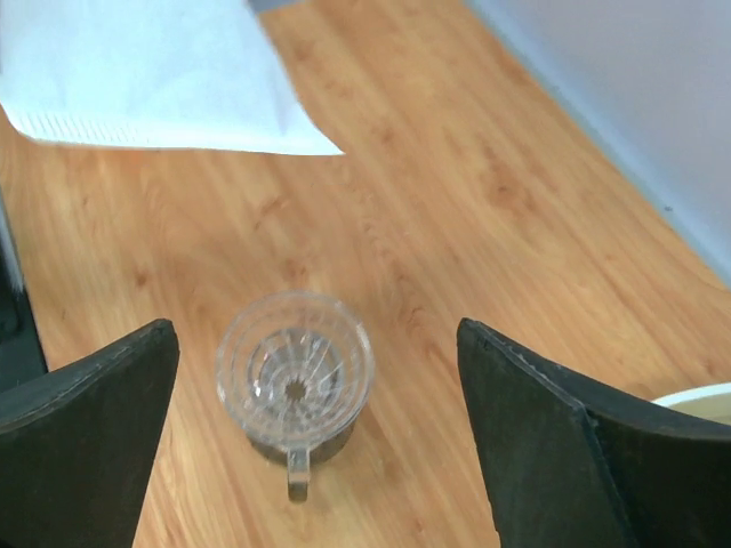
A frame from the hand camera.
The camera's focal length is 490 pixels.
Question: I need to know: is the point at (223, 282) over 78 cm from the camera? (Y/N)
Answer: N

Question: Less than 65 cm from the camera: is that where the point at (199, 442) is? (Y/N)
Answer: Y

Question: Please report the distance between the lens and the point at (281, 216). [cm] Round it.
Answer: 57 cm

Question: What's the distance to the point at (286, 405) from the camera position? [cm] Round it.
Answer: 37 cm

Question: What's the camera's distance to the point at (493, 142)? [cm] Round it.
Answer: 65 cm

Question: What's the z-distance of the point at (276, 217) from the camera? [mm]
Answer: 568 mm

